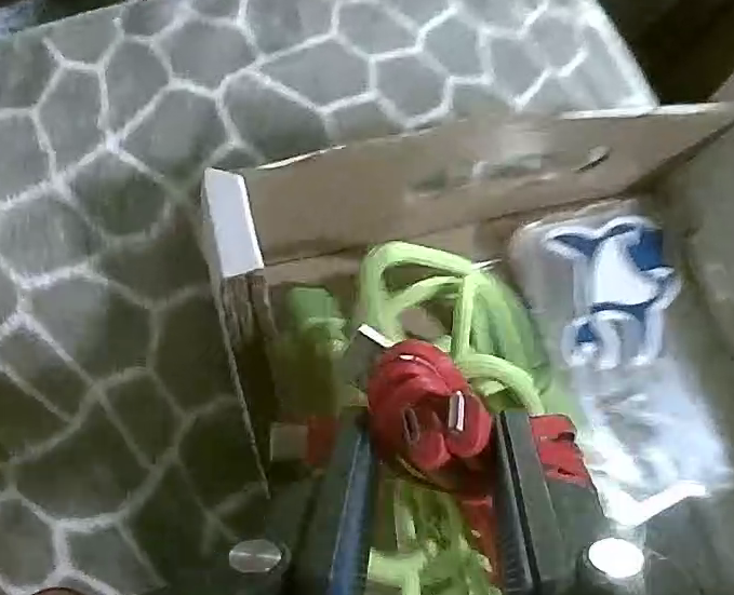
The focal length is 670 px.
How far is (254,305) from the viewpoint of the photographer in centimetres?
14.3

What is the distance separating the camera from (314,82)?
0.226 meters

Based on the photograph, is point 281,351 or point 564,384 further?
point 564,384

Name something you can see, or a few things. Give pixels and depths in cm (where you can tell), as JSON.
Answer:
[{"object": "open cardboard box", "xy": [438, 172], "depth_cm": 17.7}, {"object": "green cable", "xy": [463, 329]}, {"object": "grey stone-patterned mat", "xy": [5, 172], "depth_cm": 19.1}, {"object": "coiled red cable", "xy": [427, 420]}]

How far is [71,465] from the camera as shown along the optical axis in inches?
6.80

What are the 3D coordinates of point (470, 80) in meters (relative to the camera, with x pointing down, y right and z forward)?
(-0.083, 0.039, 0.243)

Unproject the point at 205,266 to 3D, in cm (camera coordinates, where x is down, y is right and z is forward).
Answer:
(-0.9, -4.9, 19.9)

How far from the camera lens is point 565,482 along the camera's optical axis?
0.313 feet

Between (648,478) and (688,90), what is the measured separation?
0.370 m

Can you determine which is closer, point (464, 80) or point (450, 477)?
point (450, 477)

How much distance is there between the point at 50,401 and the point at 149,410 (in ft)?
0.099

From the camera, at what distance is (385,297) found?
7.38 inches

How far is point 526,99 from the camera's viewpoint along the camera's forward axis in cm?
24.6

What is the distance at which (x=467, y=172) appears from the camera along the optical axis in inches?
7.16

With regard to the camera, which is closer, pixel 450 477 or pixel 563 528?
pixel 563 528

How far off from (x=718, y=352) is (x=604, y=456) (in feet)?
0.212

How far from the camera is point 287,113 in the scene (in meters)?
0.220

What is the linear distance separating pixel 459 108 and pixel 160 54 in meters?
0.110
